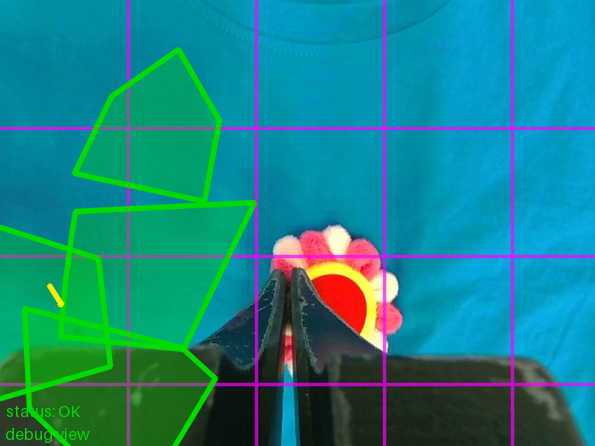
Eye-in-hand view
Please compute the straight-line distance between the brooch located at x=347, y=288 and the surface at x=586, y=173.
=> 4.8 inches.
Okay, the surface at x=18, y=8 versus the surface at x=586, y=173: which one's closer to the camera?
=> The surface at x=18, y=8.
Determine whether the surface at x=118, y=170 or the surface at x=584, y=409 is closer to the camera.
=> The surface at x=118, y=170.
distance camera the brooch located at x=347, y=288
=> 6.3 inches.
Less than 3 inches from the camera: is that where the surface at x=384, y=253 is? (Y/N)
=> N.
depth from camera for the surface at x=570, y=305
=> 6.9 inches.
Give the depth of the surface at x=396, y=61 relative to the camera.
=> 6.2 inches.
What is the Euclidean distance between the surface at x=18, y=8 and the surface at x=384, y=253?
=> 7.0 inches.
